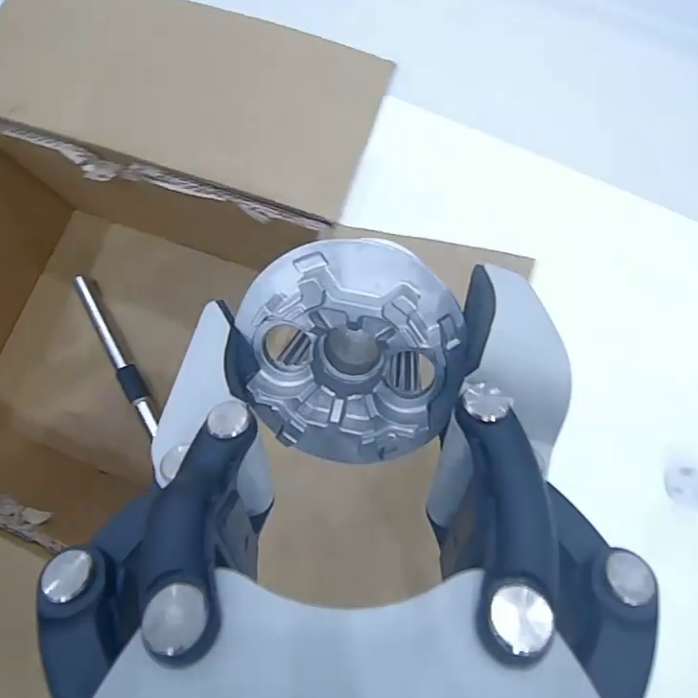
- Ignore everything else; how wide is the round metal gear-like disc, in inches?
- about 1.9 in
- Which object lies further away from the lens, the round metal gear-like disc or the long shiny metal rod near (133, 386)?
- the long shiny metal rod
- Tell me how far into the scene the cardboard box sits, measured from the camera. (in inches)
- about 11.8 in
